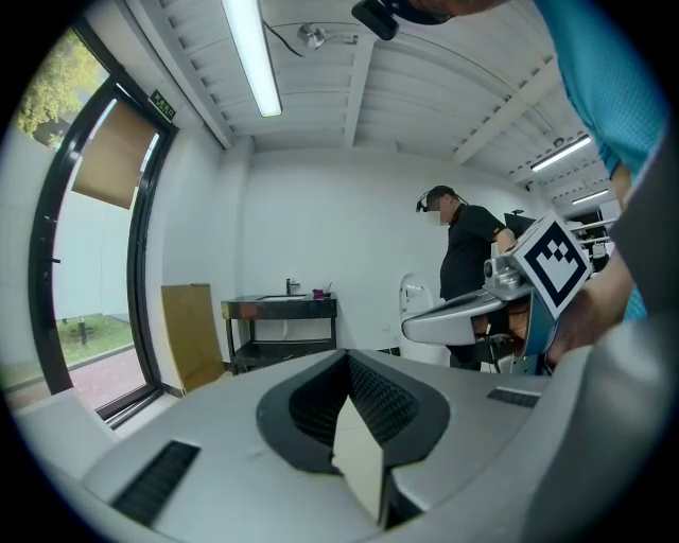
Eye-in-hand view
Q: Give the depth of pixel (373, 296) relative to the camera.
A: Maybe 1.83 meters.
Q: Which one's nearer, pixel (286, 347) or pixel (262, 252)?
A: Pixel (286, 347) is closer.
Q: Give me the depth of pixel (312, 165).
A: Roughly 1.84 meters.
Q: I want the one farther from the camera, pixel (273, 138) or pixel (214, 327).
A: I'd go with pixel (273, 138).
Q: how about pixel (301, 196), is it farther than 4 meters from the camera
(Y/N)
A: N
